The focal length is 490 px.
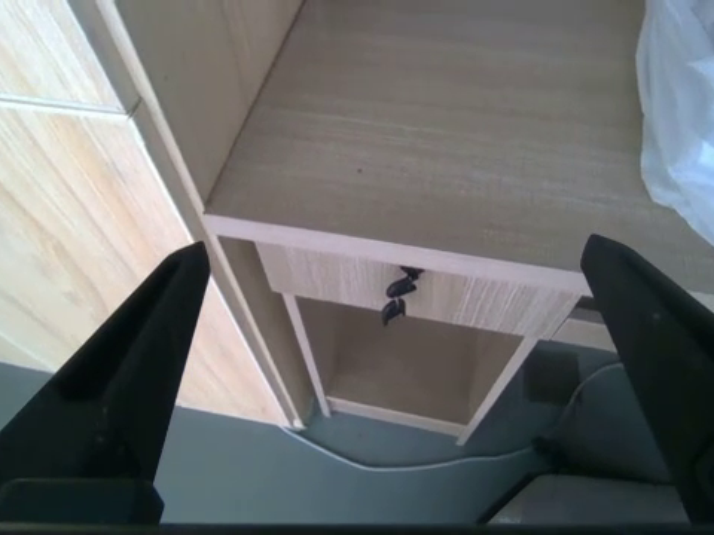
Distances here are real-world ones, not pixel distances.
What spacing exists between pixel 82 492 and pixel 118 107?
259mm

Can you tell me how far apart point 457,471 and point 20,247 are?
0.76 metres

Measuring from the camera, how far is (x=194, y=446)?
901 millimetres

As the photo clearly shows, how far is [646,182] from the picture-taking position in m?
0.36

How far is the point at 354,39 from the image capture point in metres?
0.47

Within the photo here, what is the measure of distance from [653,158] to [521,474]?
0.68 metres

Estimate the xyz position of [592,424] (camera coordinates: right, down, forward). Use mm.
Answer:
(436, 291, 896)

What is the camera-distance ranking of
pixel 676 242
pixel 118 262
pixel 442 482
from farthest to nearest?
pixel 442 482, pixel 118 262, pixel 676 242

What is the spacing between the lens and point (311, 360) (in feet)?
2.18

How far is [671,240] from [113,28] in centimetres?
37.6

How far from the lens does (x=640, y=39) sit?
0.42 metres

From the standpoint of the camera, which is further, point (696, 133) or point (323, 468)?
point (323, 468)

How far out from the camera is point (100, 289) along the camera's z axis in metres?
0.48

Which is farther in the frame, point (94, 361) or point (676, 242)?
point (676, 242)

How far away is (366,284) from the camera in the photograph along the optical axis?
42.7 cm

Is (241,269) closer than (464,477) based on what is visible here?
Yes

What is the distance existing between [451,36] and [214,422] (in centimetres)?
78.4

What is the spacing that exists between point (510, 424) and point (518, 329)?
536 millimetres

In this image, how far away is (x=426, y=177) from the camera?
14.79 inches

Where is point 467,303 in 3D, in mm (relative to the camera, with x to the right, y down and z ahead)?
(95, 32, 423)

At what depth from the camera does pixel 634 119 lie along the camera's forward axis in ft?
1.35

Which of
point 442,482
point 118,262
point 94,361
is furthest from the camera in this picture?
point 442,482

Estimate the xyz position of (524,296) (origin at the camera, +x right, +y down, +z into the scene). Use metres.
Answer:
(0.136, 0.024, 0.397)
